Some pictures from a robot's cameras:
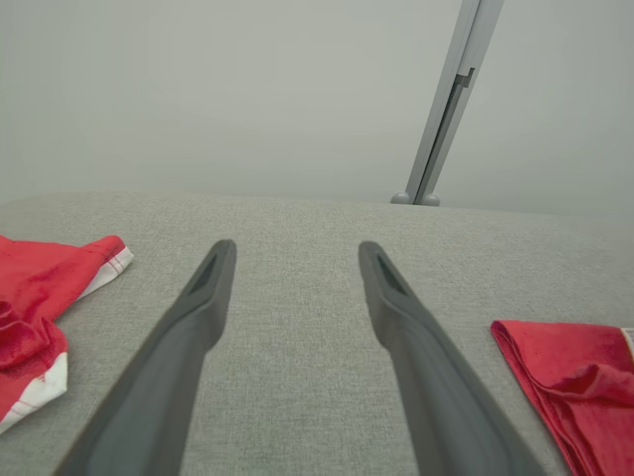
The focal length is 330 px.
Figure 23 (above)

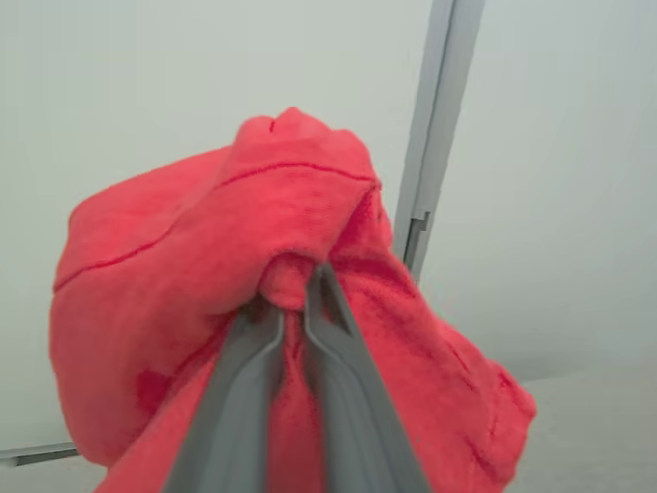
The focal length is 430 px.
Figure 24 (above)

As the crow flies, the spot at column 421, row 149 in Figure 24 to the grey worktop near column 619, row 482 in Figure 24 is 45.2 cm.
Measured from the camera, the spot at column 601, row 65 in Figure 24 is 62.0 cm away.
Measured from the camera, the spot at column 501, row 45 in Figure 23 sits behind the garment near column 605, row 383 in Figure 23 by 37.1 cm.
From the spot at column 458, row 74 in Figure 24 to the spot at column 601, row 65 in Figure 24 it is 22.4 cm.
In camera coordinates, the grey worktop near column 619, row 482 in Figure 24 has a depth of 43.7 cm.
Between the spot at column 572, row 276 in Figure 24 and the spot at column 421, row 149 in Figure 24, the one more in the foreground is the spot at column 421, row 149 in Figure 24.
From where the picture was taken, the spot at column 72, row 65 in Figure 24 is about 45.7 cm away.
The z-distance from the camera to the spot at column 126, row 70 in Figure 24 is 47.4 cm.
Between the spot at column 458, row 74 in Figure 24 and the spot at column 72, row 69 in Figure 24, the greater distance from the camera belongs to the spot at column 458, row 74 in Figure 24.
